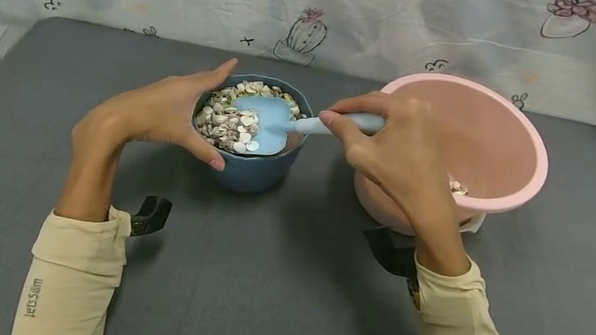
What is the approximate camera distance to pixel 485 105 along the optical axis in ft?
1.605

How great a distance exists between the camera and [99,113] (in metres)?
0.360

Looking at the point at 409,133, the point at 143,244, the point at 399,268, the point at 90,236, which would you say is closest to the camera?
the point at 409,133

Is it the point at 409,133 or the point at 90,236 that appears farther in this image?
the point at 90,236

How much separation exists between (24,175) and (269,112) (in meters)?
0.317

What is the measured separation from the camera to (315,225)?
542 millimetres

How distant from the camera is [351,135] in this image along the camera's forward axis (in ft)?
1.135

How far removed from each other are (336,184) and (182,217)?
0.688 ft

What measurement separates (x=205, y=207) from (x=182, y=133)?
0.510 feet

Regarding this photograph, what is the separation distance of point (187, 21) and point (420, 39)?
37.5 centimetres

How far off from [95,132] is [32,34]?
450 millimetres

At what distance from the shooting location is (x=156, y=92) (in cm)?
38.9

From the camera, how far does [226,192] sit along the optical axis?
54.5 centimetres

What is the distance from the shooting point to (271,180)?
54.3 centimetres

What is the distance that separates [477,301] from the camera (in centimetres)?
33.6

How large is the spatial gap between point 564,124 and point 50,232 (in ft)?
2.558

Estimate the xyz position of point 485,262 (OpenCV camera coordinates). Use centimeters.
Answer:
(23.9, 13.2, 55.1)

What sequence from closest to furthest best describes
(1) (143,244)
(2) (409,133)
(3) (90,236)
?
(2) (409,133), (3) (90,236), (1) (143,244)

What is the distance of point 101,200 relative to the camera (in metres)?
0.371

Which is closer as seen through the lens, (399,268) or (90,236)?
(90,236)

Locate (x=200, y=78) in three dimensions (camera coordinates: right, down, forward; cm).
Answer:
(-10.4, -10.5, 42.9)

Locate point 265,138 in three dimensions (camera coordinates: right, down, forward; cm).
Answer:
(-3.5, -3.4, 44.0)

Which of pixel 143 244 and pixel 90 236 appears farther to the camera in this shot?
pixel 143 244
